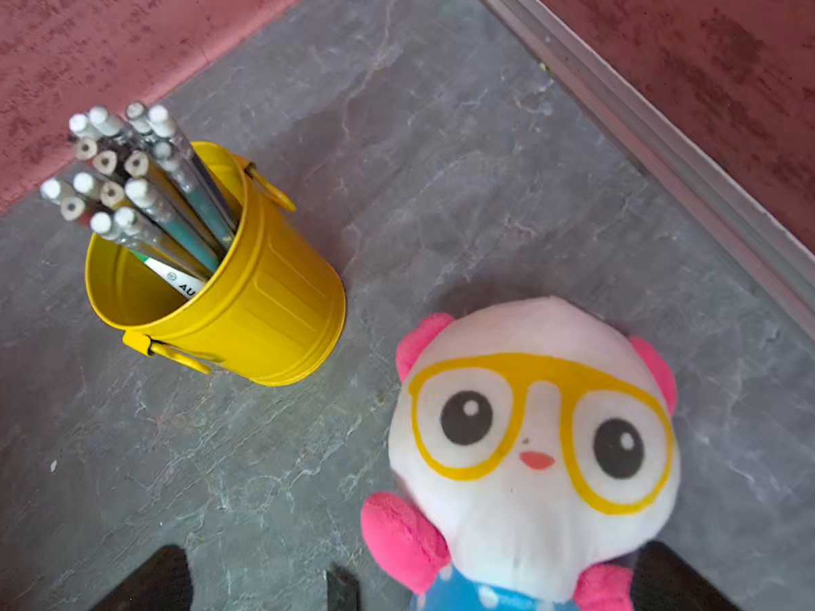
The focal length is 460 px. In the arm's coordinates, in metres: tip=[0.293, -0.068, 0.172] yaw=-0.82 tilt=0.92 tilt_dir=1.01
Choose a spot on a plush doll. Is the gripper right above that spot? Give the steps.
Plush doll: pixel (532, 443)
Going straight down, the gripper lands at: (477, 551)
Gap right in the image ≈ 0.025 m
Gap up in the image ≈ 0.034 m
Image right, in the arm's axes = (cos(yaw), sin(yaw)) = (cos(-0.82), sin(-0.82)) = (0.682, -0.731)
Image up, in the arm's axes = (-sin(yaw), cos(yaw)) = (0.731, 0.682)
Move = gap right × image right + gap up × image up = 0.025 × (0.682, -0.731) + 0.034 × (0.731, 0.682) = (0.042, 0.005) m
New position = tip + move = (0.293, -0.068) + (0.042, 0.005) = (0.335, -0.063) m
Distance to move = √(0.042² + 0.005²) = 0.042 m
Lined up (within 0.02 m)? 0.042 ≥ 0.02, so no
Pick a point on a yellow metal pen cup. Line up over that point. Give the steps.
Yellow metal pen cup: pixel (260, 324)
Going straight down, the gripper lands at: (477, 551)
Gap right in the image ≈ -0.104 m
Gap up in the image ≈ 0.097 m
Image right, in the arm's axes = (cos(yaw), sin(yaw)) = (cos(-0.82), sin(-0.82)) = (0.682, -0.731)
Image up, in the arm's axes = (-sin(yaw), cos(yaw)) = (0.731, 0.682)
Move = gap right × image right + gap up × image up = -0.104 × (0.682, -0.731) + 0.097 × (0.731, 0.682) = (0.000, 0.142) m
New position = tip + move = (0.293, -0.068) + (0.000, 0.142) = (0.293, 0.074) m
Distance to move = √(0.000² + 0.142²) = 0.142 m
Lined up already (within 0.02 m)? 0.142 ≥ 0.02, so no
